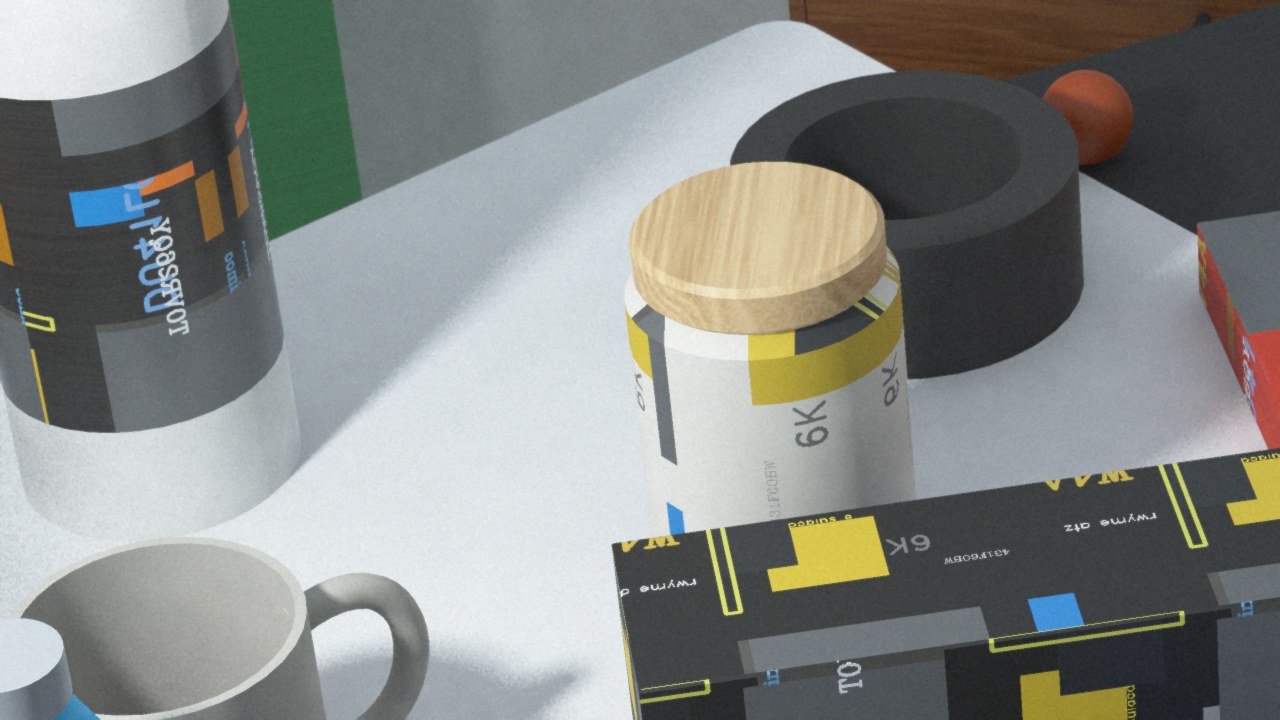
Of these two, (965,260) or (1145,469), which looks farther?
(965,260)

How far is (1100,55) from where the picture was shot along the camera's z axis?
59.59 inches

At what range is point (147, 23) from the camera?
1232mm

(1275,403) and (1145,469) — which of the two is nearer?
(1145,469)

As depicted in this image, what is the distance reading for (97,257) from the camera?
1264 millimetres

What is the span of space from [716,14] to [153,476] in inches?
69.32

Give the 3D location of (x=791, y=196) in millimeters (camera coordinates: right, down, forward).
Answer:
(43, -46, 1221)

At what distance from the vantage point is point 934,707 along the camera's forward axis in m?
1.128

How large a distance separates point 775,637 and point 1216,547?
0.393ft

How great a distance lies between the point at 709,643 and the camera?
1129mm

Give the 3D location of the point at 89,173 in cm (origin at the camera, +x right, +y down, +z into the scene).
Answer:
(-15.9, -5.4, 124.9)

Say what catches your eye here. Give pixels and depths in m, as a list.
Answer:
- ball (1093, 113): 1.431 m

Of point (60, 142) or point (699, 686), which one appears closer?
point (699, 686)

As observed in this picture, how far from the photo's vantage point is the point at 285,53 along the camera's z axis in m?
2.478

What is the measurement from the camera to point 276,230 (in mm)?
2533

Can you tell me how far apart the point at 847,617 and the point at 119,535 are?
0.929ft

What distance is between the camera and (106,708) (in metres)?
1.191

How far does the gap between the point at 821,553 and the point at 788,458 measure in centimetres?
5.5
